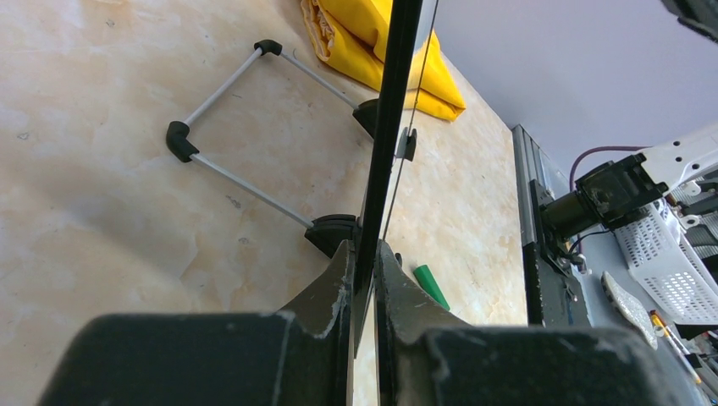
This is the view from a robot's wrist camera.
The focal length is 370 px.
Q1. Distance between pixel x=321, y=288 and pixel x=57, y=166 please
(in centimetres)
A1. 15.1 cm

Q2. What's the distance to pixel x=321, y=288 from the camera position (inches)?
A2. 4.0 in

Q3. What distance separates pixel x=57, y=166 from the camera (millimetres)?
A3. 166 mm

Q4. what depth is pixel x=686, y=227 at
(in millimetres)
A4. 1338 mm

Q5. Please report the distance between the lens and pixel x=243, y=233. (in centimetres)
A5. 21.4 cm

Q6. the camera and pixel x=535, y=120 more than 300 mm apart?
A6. yes

